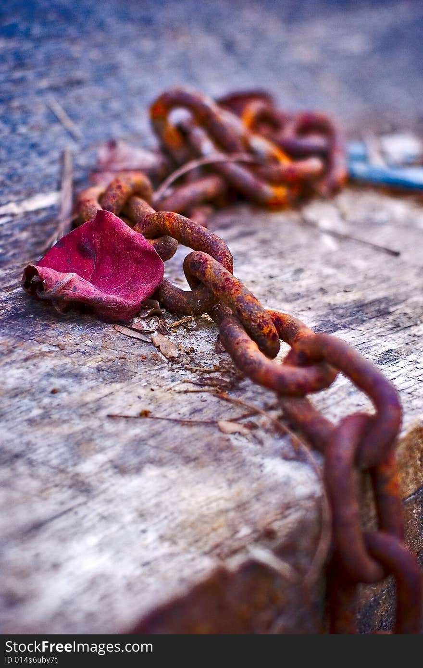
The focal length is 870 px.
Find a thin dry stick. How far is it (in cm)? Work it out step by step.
Position in the image: (180, 419)
Edges: (107, 415), (250, 415)
Apparent size = 250 − 107 = 143 px
Real size ≈ 5.2 cm
Distance from the camera = focal length × real size ÷ apparent size = 870 × 5.2 ÷ 143 = 31.6 cm
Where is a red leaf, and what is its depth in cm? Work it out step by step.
Position in the image: (98, 269)
Edges: (22, 277), (164, 265)
Apparent size = √((164 − 22)² + (277 − 265)²) = 143 px
Real size ≈ 6.1 cm
Distance from the camera = focal length × real size ÷ apparent size = 870 × 6.1 ÷ 143 = 37.1 cm
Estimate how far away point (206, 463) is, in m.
0.303
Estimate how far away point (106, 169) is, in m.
0.484
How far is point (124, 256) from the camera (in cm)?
37.5
